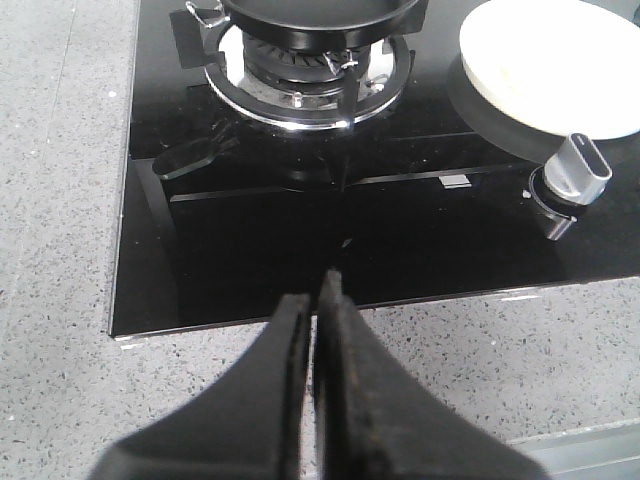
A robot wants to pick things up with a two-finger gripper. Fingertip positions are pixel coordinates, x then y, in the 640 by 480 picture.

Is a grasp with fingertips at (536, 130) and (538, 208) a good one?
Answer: No

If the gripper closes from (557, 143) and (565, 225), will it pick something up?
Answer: Yes

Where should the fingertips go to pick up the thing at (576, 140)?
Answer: [[526, 165], [609, 208]]

